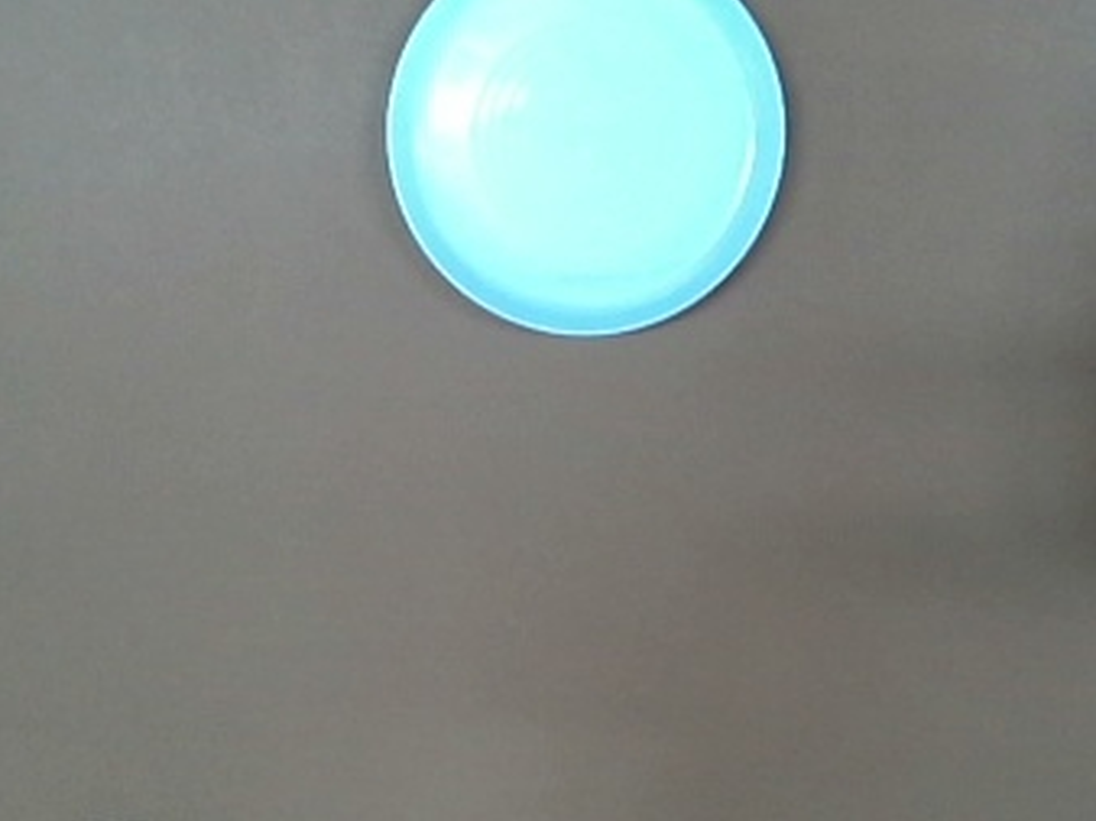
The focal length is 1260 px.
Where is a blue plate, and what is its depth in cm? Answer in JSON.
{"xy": [585, 102], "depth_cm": 59.3}
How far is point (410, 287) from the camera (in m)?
0.621
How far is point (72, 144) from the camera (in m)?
0.615
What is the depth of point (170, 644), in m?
0.661
